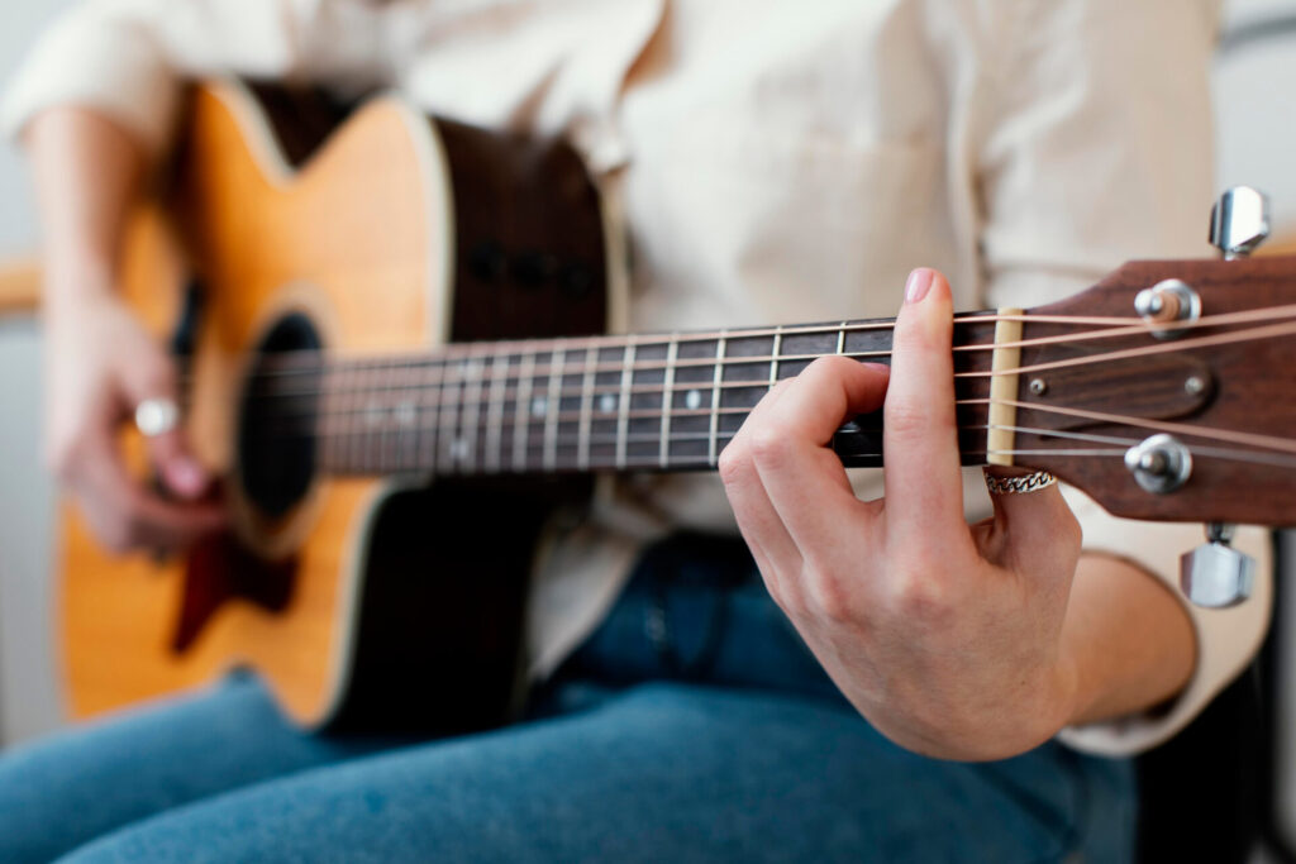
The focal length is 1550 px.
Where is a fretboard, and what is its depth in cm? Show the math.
Pixel: (582, 399)
Endpoints: (266, 420), (986, 378)
Apparent size = sqrt((986 - 266)^2 + (420 - 378)^2) = 721 px
True size ≈ 26.1 cm
Depth = focal length * true size / apparent size = 1550 * 26.1 / 721 = 56.1 cm
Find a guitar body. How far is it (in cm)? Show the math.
Pixel: (304, 530)
Endpoints: (282, 706), (396, 105)
Apparent size = sqrt((396 - 282)^2 + (706 - 105)^2) = 612 px
True size ≈ 28.4 cm
Depth = focal length * true size / apparent size = 1550 * 28.4 / 612 = 71.9 cm
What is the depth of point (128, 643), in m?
0.919
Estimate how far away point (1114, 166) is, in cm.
55.2
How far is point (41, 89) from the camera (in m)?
0.865
